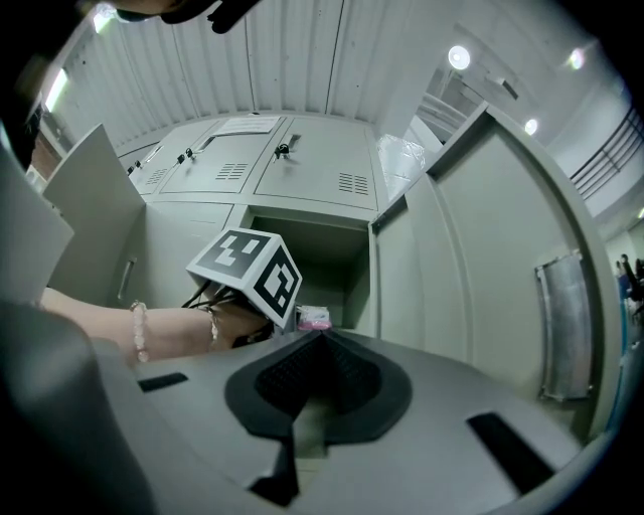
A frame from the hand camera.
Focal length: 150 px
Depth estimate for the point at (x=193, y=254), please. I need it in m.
approximately 0.217 metres
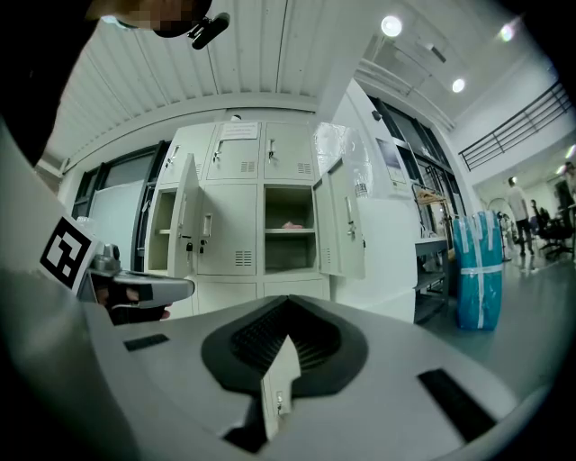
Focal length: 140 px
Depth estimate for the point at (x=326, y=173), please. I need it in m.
approximately 0.527 metres
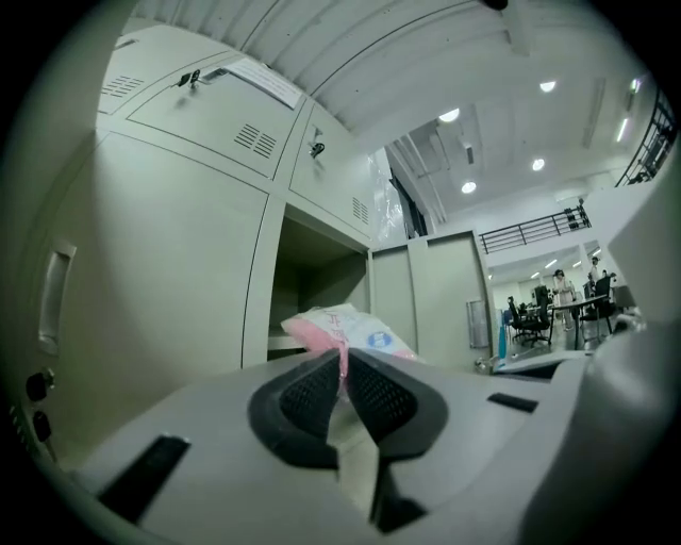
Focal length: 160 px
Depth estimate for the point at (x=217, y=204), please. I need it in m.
approximately 0.158 metres
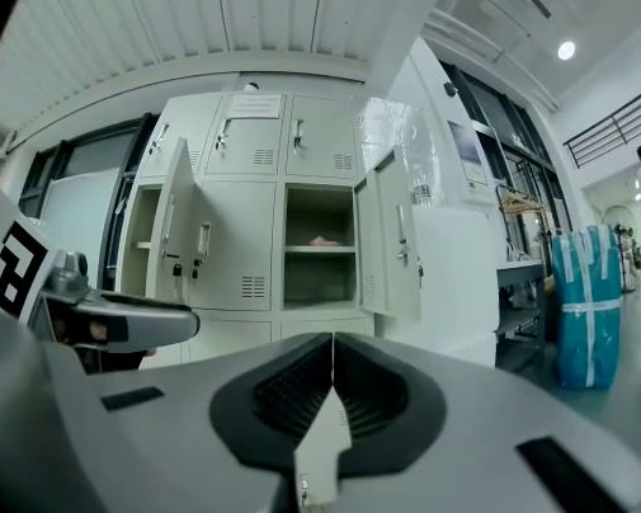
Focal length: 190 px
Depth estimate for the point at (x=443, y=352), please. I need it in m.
approximately 0.532 metres
